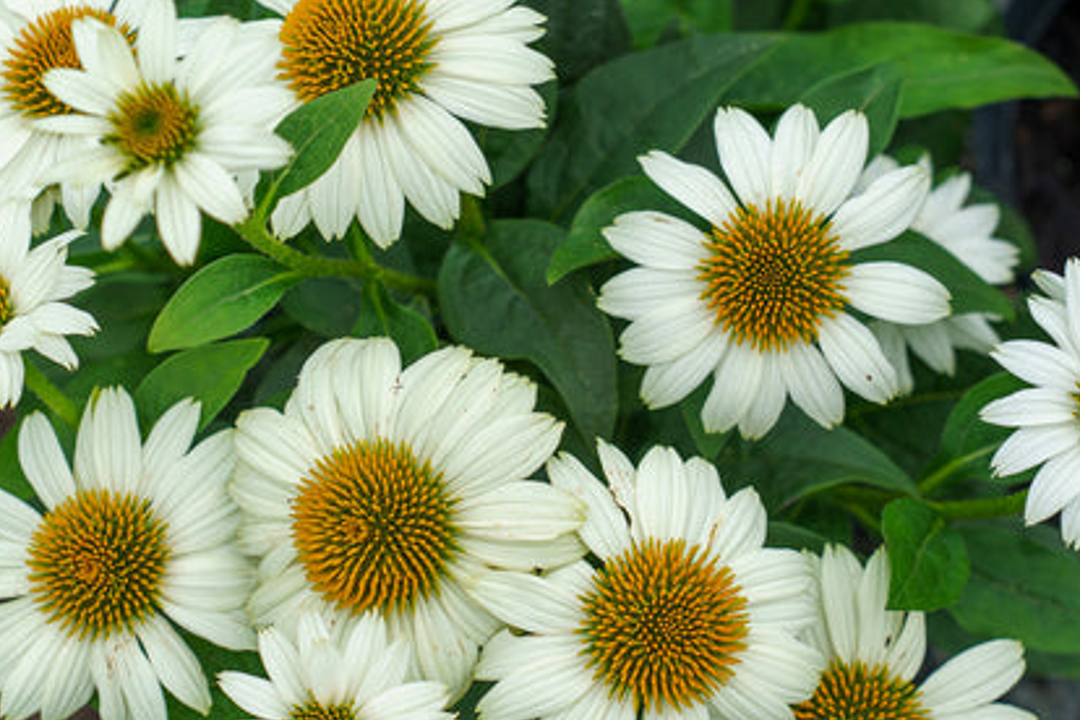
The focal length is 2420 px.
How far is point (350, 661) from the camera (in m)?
0.54
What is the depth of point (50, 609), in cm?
56.7
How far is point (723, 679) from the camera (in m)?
0.55
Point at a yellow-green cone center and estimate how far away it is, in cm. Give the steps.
Location: (374, 528)
Opposite edges: (361, 442), (387, 611)
Apparent size = √((387 − 361)² + (611 − 442)²) = 171 px
Actual size ≈ 3.9 cm
Distance = focal length × actual size ÷ apparent size = 2420 × 3.9 ÷ 171 = 55.2 cm
